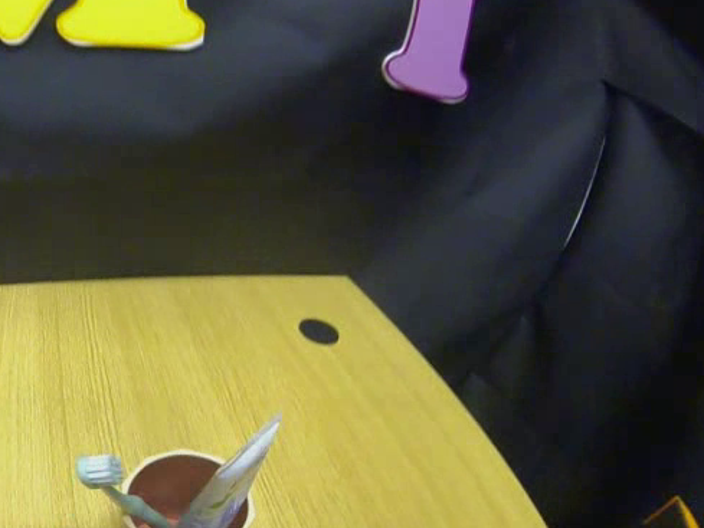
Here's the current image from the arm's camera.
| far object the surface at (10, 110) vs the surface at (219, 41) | The surface at (219, 41). |
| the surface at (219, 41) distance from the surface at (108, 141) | 15 cm. |
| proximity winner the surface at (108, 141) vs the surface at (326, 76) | The surface at (108, 141). |
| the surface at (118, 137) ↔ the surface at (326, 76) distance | 21 cm. |
